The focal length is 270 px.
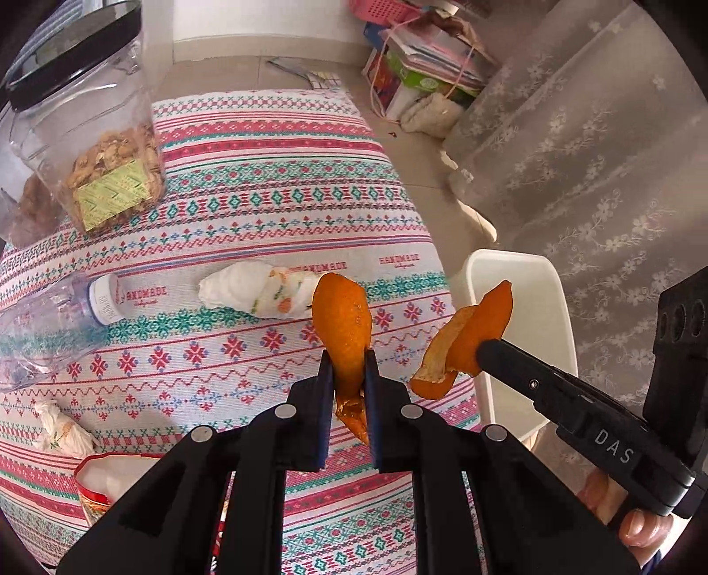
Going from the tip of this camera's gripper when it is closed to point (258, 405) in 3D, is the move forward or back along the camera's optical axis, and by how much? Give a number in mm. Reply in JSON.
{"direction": "forward", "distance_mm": 35}

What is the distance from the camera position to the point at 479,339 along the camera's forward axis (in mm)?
141

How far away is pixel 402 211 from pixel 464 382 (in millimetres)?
170

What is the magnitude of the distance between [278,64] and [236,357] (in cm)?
96.7

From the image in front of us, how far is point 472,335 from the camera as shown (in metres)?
0.143

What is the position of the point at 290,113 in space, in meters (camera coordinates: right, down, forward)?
(-0.062, -0.193, 0.245)

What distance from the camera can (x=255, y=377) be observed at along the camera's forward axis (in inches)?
6.72

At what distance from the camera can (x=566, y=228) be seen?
37.2 cm

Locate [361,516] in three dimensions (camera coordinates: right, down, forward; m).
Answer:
(0.010, 0.175, 0.160)

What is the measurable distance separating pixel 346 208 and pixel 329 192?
21 millimetres

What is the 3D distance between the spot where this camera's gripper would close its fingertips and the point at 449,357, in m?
0.059

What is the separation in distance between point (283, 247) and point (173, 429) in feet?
0.517

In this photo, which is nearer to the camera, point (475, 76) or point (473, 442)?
point (473, 442)

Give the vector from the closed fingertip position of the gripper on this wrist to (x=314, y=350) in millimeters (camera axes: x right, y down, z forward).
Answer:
(-24, 7, 58)

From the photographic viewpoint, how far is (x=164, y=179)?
0.577 feet

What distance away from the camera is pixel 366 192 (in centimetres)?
24.1

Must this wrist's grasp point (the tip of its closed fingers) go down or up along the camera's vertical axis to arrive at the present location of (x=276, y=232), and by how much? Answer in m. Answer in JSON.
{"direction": "up", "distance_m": 0.081}

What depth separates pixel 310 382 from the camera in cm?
9.4

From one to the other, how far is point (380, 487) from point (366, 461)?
2.9 cm

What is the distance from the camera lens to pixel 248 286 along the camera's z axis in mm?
162

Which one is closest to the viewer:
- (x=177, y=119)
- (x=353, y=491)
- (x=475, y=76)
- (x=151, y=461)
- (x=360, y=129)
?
(x=151, y=461)

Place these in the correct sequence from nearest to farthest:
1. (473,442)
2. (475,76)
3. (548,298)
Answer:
1. (473,442)
2. (548,298)
3. (475,76)

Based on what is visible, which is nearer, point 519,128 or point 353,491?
point 353,491

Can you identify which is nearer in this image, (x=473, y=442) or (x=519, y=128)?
(x=473, y=442)

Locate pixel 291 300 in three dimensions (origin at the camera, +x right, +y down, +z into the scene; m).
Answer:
(-0.036, 0.005, 0.170)

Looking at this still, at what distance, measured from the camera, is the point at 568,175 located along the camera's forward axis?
405 mm

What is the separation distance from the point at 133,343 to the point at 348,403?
0.514 ft
